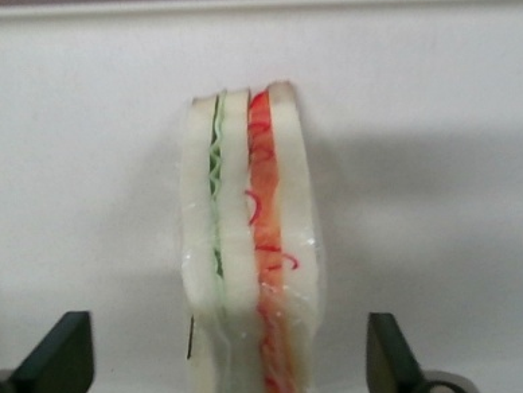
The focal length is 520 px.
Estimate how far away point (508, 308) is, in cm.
25.8
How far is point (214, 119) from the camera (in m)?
0.217
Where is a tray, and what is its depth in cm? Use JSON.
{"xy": [511, 166], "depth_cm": 24.6}
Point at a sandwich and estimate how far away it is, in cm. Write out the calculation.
Pixel: (249, 259)
Opposite edges: (183, 282), (321, 275)
Size in pixels = √((321 − 183)² + (282 − 275)²) = 138 px
Physical size ≈ 4.6 cm
Distance = focal length × physical size ÷ size in pixels = 520 × 4.6 ÷ 138 = 17.3 cm
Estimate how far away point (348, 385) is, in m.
0.264
